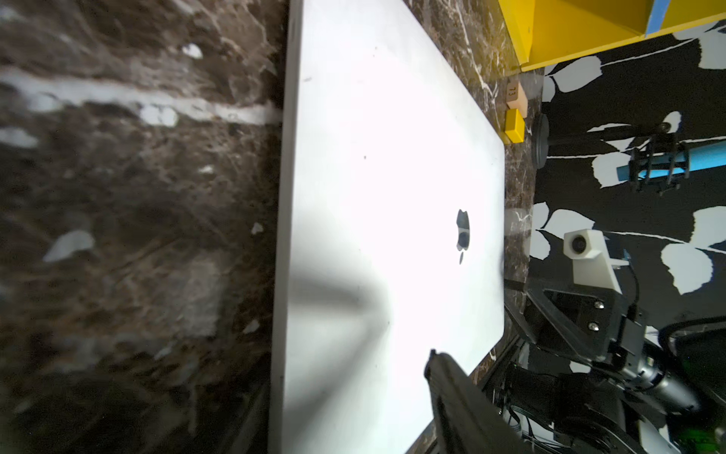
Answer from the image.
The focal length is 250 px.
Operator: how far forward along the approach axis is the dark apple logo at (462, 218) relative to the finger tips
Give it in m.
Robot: Roughly 0.115 m.
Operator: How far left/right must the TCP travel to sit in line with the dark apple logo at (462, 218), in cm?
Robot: Right by 8.2 cm.
